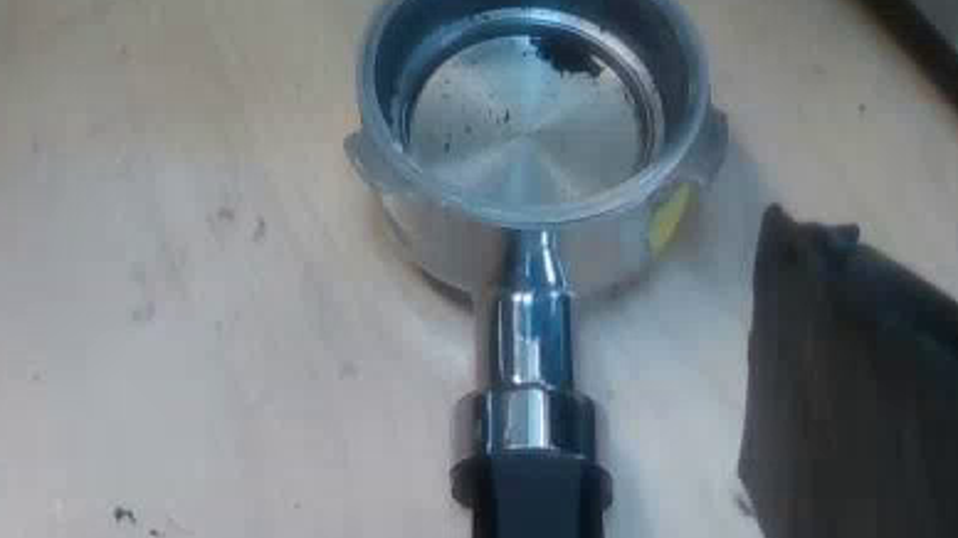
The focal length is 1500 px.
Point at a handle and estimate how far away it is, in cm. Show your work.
Pixel: (539, 504)
Edge pixels: (472, 534), (603, 534)
Apparent span = 603 - 472 = 131 px
Actual span ≈ 2.0 cm
Depth = focal length * actual span / apparent span = 1500 * 2.0 / 131 = 22.9 cm
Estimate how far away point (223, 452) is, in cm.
26.3
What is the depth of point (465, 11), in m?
0.277
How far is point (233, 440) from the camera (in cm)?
26.4
